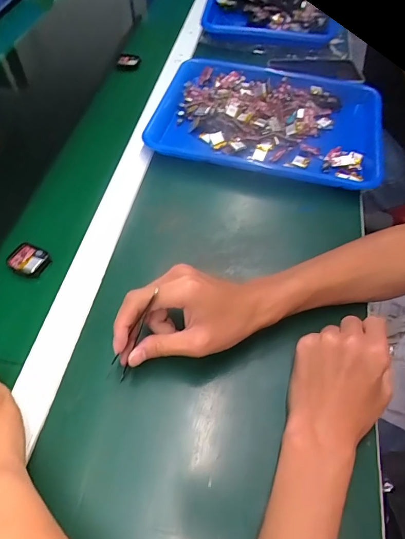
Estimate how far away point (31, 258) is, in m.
0.446
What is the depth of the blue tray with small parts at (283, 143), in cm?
59.5
